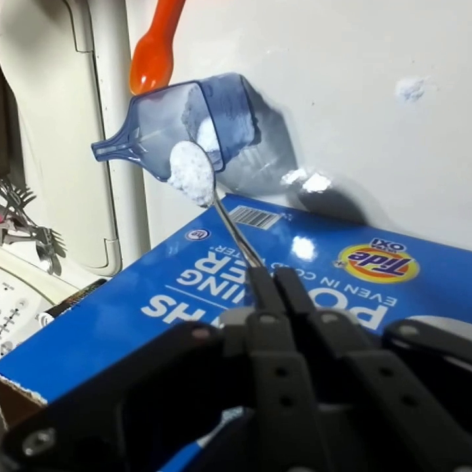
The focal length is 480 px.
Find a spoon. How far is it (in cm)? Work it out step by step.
Pixel: (150, 74)
Endpoints: (137, 43), (172, 49)
Apparent size = sqrt((172 - 137)^2 + (49 - 43)^2) = 36 px
True size: about 3.1 cm
Distance from the camera = focal length * true size / apparent size = 480 * 3.1 / 36 = 41.3 cm
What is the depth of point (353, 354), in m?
0.104
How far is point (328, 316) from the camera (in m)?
0.128
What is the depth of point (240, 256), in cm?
32.5
